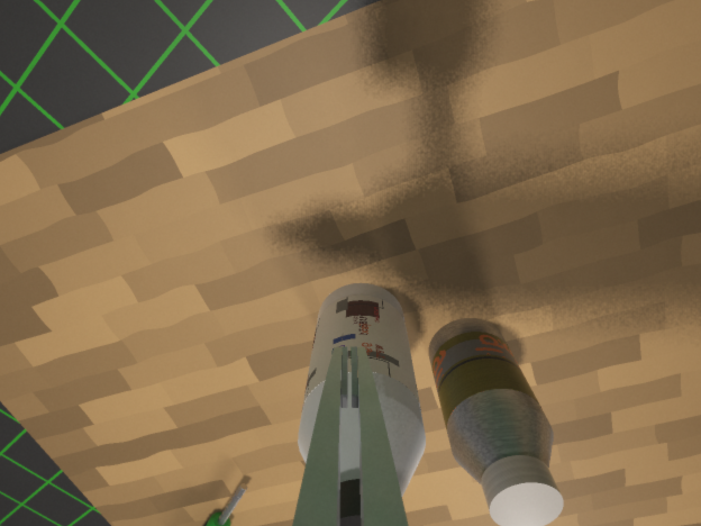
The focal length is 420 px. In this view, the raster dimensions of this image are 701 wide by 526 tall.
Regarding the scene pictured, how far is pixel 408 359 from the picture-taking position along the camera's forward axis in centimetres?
20.5

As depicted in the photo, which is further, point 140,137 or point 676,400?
point 676,400

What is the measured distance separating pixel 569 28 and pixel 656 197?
0.335ft

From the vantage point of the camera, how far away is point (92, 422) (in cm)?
30.3

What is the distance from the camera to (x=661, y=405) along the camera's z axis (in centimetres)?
28.6

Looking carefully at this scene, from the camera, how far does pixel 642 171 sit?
220 millimetres

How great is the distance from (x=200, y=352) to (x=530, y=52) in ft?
0.837

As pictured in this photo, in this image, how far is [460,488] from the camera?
0.325 meters

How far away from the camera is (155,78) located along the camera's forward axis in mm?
206

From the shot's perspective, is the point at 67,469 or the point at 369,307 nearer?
the point at 369,307

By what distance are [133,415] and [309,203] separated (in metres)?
0.207

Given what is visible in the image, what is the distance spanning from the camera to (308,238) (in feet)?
0.785

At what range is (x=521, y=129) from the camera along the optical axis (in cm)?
21.2

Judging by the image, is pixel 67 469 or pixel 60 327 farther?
pixel 67 469

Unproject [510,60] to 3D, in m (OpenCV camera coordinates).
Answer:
(0.076, -0.097, 0.199)

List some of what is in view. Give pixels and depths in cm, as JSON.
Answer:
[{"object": "screwdriver", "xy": [221, 518], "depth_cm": 32.7}, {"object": "bottle", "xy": [394, 380], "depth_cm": 17.8}]

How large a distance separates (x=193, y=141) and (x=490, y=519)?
357 millimetres

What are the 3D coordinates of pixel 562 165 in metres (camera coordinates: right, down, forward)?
(0.111, -0.051, 0.219)
